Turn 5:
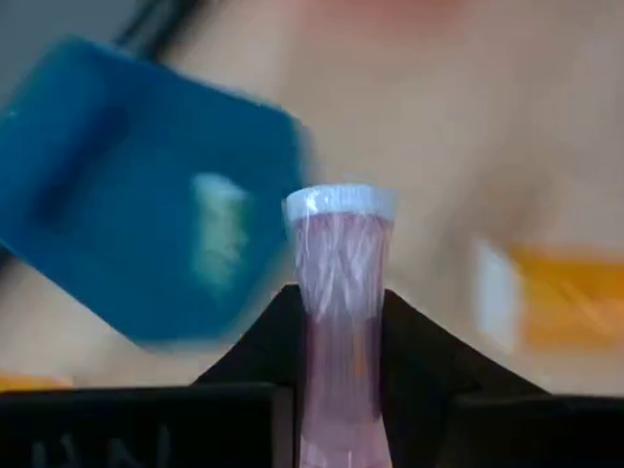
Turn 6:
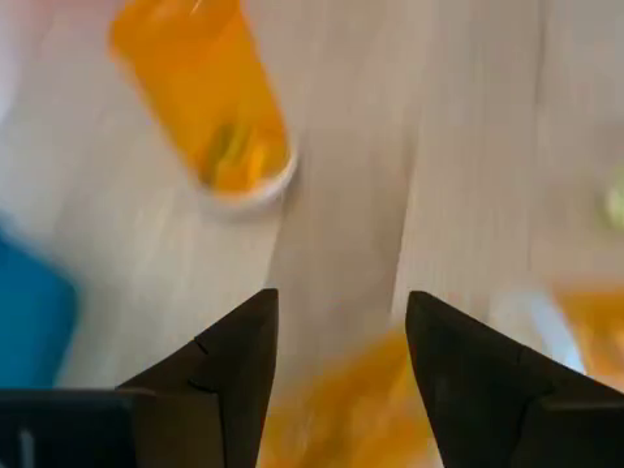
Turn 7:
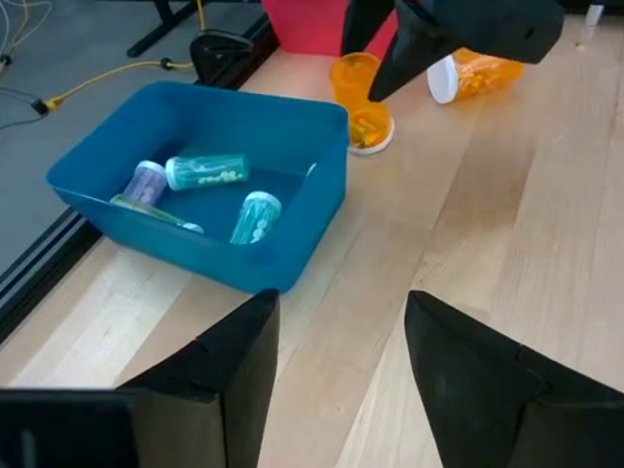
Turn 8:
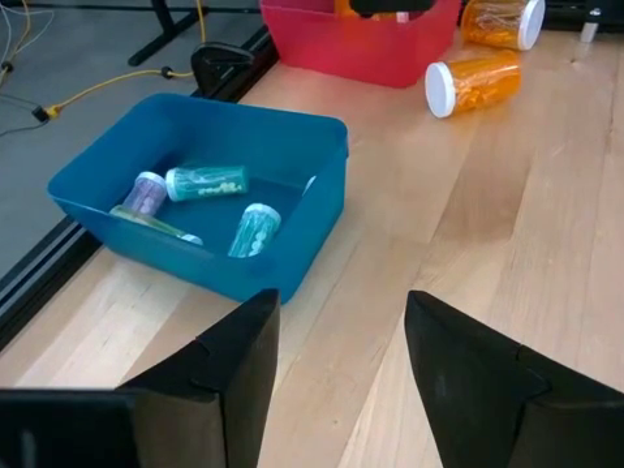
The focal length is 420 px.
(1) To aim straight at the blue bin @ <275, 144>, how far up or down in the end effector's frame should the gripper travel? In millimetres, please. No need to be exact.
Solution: 13 up
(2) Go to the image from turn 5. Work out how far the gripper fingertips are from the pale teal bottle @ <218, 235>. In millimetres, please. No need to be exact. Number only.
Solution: 165
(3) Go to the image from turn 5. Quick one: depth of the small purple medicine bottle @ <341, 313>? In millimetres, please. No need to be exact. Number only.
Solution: 91
